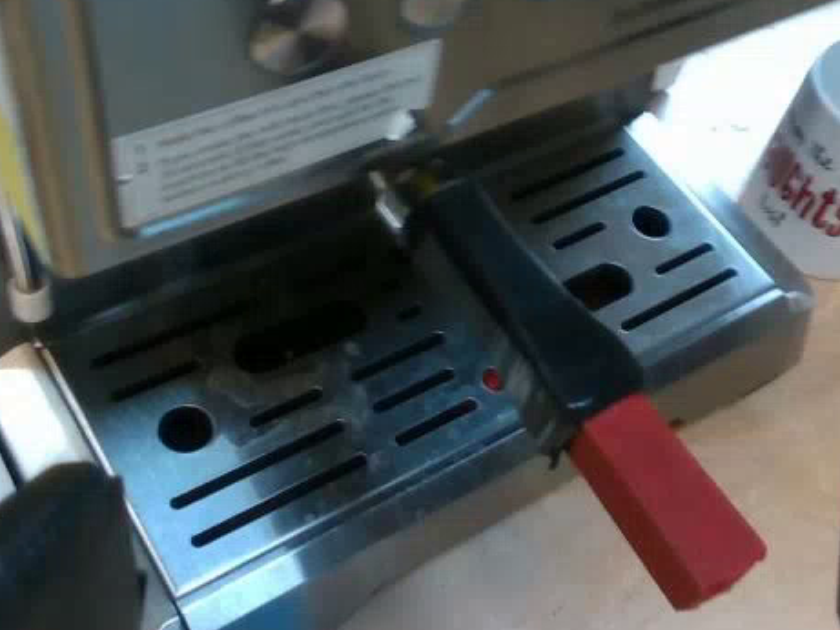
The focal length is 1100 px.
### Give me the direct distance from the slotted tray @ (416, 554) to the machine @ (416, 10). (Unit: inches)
About 9.6 inches.

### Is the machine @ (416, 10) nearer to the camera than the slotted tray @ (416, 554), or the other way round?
Closer: the machine

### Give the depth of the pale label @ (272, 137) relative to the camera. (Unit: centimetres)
21.6 centimetres.

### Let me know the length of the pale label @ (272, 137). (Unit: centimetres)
Roughly 6.9 centimetres at its longest.

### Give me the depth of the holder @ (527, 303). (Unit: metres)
Looks like 0.266 metres.

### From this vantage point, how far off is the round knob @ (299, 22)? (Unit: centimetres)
Roughly 19.8 centimetres.

